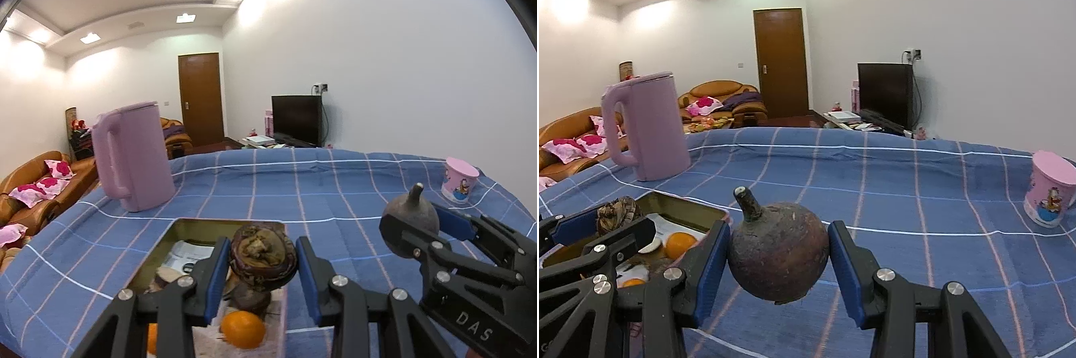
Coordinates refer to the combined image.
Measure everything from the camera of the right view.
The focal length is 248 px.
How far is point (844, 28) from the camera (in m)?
2.502
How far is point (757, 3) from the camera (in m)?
3.793
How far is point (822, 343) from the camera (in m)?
0.150
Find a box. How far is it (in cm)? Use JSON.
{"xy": [690, 207], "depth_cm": 29.2}
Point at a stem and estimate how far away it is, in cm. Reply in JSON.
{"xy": [748, 204], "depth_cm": 10.2}
